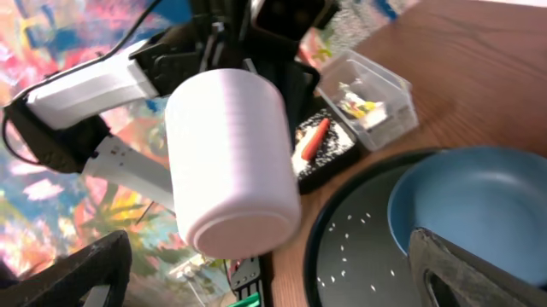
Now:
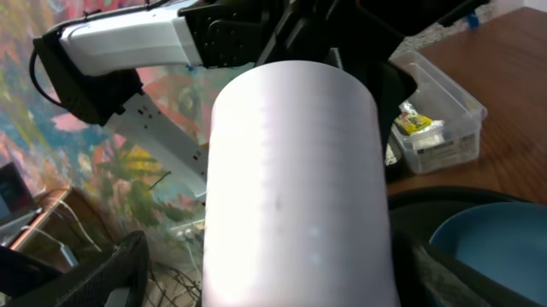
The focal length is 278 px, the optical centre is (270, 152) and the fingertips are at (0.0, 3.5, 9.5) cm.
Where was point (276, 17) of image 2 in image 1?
[205, 45]
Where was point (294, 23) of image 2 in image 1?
[215, 46]
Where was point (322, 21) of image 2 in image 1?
[236, 42]
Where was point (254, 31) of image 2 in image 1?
[192, 58]
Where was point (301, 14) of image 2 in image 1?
[219, 39]
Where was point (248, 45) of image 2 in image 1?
[190, 71]
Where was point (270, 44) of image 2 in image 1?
[202, 65]
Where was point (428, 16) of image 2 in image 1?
[303, 24]
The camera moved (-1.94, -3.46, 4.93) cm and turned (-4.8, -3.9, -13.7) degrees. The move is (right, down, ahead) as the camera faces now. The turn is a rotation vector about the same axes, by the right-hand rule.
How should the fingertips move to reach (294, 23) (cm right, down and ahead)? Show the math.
In image 1: (215, 46)
Lens distortion: small
Without the rotation = (215, 46) rotated by (4.8, 3.9, 13.7) degrees = (263, 11)
Shift in x = 263 - 294 = -31 px
Pixels from centre = 263 - 270 = -7 px
Depth = (focal length * move right - pixels from centre * move ahead) / shift = (278 * (-1.94) - (-7) * 4.93) / (-31) = (-539.32 - (-34.51)) / (-31) = -504.81 / (-31) = 16.3 cm
Right of the camera = (x - centre x) * depth / focal length = (294 - 270) * 16.3 / 278 = 1.4 cm
Down from the camera = (y - centre y) * depth / focal length = (23 - 152) * 16.3 / 278 = -7.6 cm
From the fingertips = (right, down, depth) - fingertips = (1.4, -7.6, 16.3) - (0.0, 3.5, 9.5) = (1.4, -11.1, 6.8) cm
If I closed now, would that point be between the fingertips? no
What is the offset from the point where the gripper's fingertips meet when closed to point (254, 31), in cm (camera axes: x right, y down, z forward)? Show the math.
In image 1: (192, 58)
Lens distortion: small
Without the rotation = (192, 58) rotated by (4.8, 3.9, 13.7) degrees = (237, 19)
Shift in x = 237 - 254 = -17 px
Pixels from centre = 237 - 270 = -33 px
Depth = (focal length * move right - pixels from centre * move ahead) / shift = (278 * (-1.94) - (-33) * 4.93) / (-17) = (-539.32 - (-162.69)) / (-17) = -376.63 / (-17) = 22.2 cm
Right of the camera = (x - centre x) * depth / focal length = (254 - 270) * 22.2 / 278 = -1.3 cm
Down from the camera = (y - centre y) * depth / focal length = (31 - 152) * 22.2 / 278 = -9.7 cm
From the fingertips = (right, down, depth) - fingertips = (-1.3, -9.7, 22.2) - (0.0, 3.5, 9.5) = (-1.3, -13.2, 12.7) cm
If I closed now, would that point be between the fingertips? no
